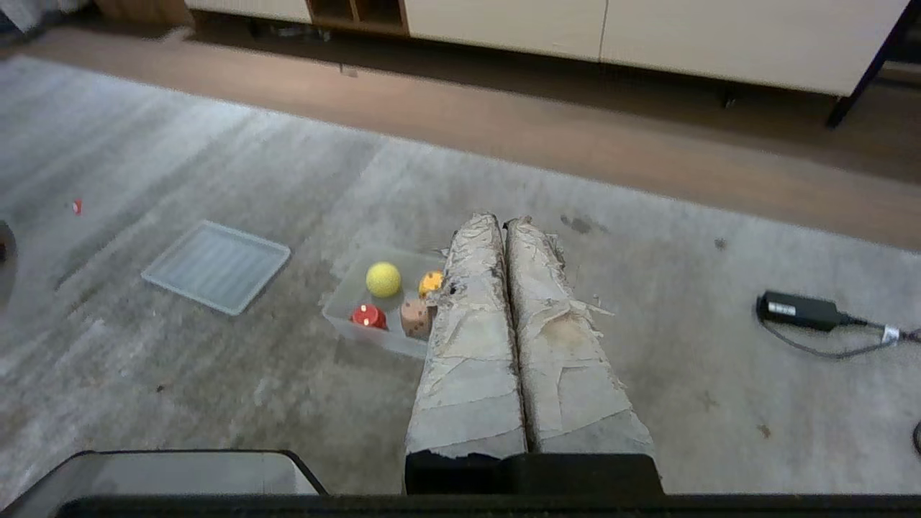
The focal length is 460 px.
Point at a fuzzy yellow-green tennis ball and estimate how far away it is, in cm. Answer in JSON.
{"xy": [382, 279], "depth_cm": 86.8}
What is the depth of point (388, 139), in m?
1.253
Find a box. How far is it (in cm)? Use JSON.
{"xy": [414, 265], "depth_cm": 90.2}
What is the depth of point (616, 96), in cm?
131.9
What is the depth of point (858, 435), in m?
0.692
